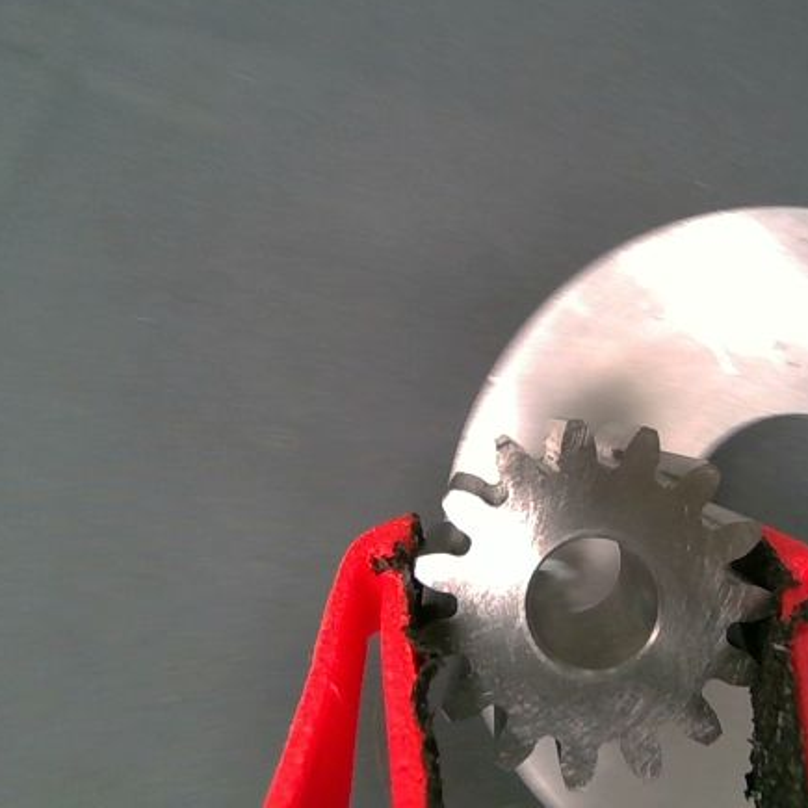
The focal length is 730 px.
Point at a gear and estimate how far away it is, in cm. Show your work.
Position in the image: (612, 667)
Endpoints: (569, 422), (615, 740)
Span in the image = √((615 - 569)² + (740 - 422)²) = 321 px
Physical span ≈ 3.5 cm
Depth = focal length × physical span / span in the image = 730 × 3.5 / 321 = 8.0 cm
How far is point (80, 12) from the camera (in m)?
0.157
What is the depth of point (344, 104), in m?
0.154
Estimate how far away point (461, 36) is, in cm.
15.8
